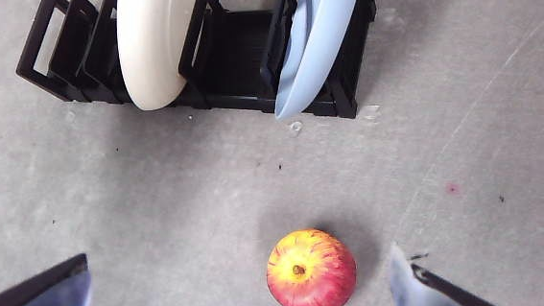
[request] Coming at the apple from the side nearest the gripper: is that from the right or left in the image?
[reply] left
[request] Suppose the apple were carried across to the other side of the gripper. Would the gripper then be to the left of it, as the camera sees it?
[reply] no
